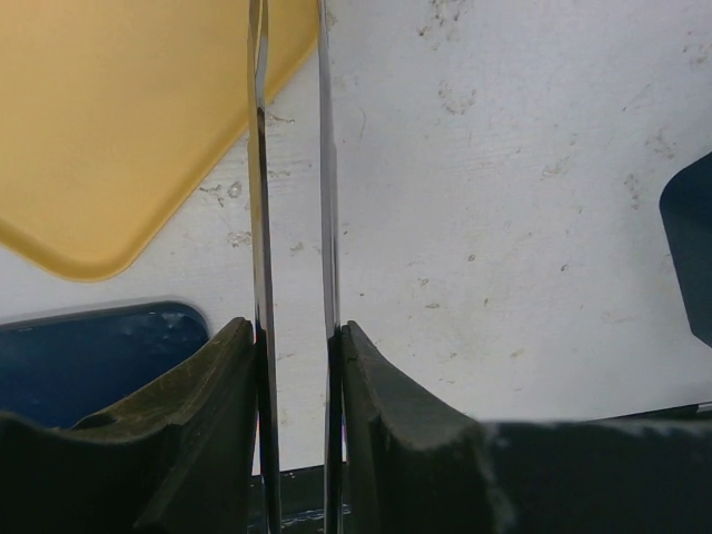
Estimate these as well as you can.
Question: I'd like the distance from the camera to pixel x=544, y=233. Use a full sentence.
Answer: Measured from the camera, pixel x=544, y=233 is 0.35 meters away.

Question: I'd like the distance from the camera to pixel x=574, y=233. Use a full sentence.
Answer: Measured from the camera, pixel x=574, y=233 is 0.36 meters away.

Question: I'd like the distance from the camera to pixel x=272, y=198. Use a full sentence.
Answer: Measured from the camera, pixel x=272, y=198 is 0.29 meters away.

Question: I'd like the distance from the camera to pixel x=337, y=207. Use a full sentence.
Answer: Measured from the camera, pixel x=337, y=207 is 0.30 meters away.

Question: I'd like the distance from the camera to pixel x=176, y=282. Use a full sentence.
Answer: Measured from the camera, pixel x=176, y=282 is 0.30 meters away.

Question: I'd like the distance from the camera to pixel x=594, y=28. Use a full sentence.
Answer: Measured from the camera, pixel x=594, y=28 is 0.29 meters away.

